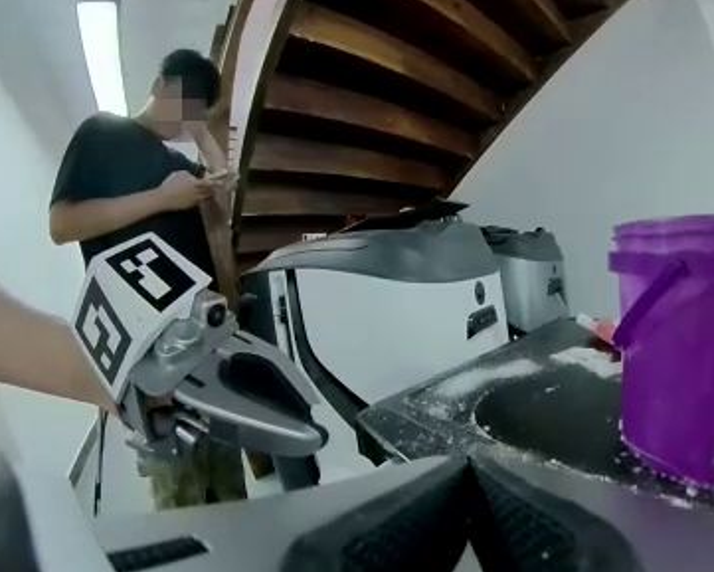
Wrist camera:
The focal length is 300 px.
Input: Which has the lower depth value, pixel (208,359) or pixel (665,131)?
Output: pixel (208,359)
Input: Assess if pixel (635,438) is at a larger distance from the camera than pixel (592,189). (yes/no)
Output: no
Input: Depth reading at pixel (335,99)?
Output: approximately 120.7 cm
